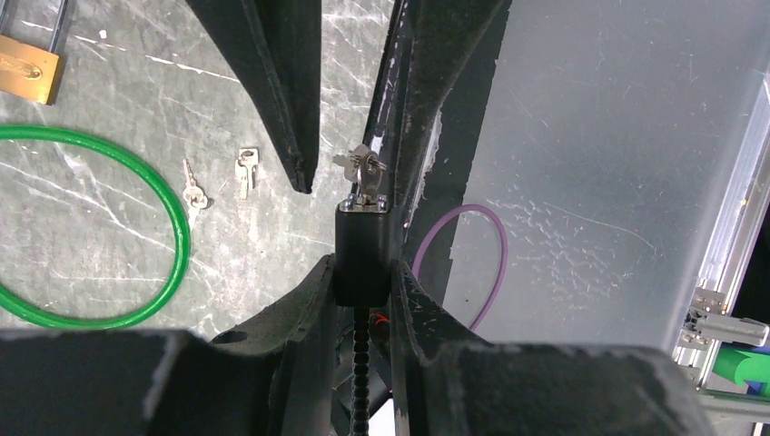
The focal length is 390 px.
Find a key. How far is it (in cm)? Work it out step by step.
Position in the image: (247, 161)
Endpoints: (246, 148), (246, 196)
Size in the image = 196 - 148 = 48 px
Physical size ≈ 4.9 cm
Depth = focal length * physical size / size in the image = 390 * 4.9 / 48 = 39.8 cm
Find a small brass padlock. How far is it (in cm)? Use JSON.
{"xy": [30, 65], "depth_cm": 33.4}
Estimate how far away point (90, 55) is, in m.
0.354
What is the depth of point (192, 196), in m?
0.389
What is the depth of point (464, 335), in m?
0.080
